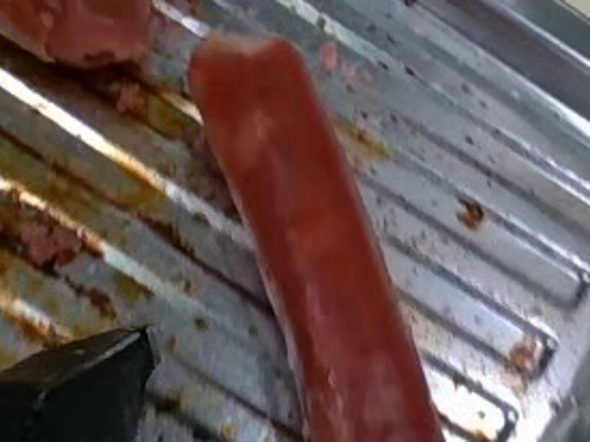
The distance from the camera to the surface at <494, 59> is 14.3 centimetres.
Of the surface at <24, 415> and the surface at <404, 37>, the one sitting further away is the surface at <404, 37>.
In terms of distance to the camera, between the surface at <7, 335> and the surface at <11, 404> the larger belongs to the surface at <7, 335>.
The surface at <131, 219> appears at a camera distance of 12.2 centimetres.
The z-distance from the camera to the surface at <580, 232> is 13.1 centimetres.
